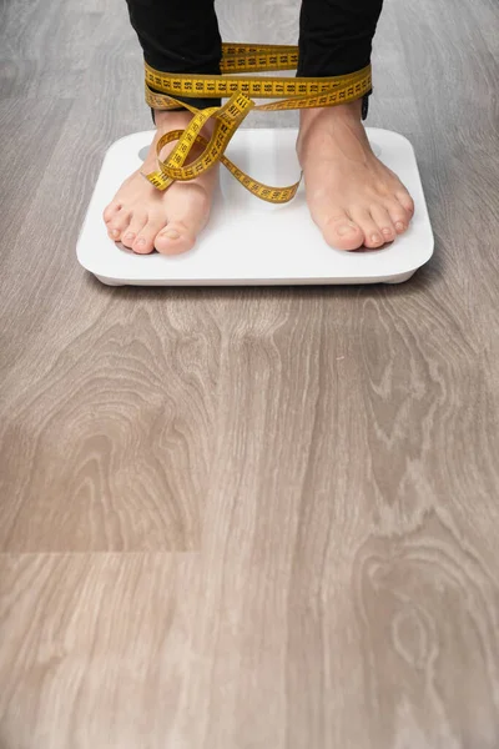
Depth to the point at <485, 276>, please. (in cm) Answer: 99.6
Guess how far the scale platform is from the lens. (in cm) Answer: 101.2
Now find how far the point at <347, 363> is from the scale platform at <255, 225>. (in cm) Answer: 17.1
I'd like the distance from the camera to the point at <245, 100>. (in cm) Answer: 103.0
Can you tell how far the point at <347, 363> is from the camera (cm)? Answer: 92.3
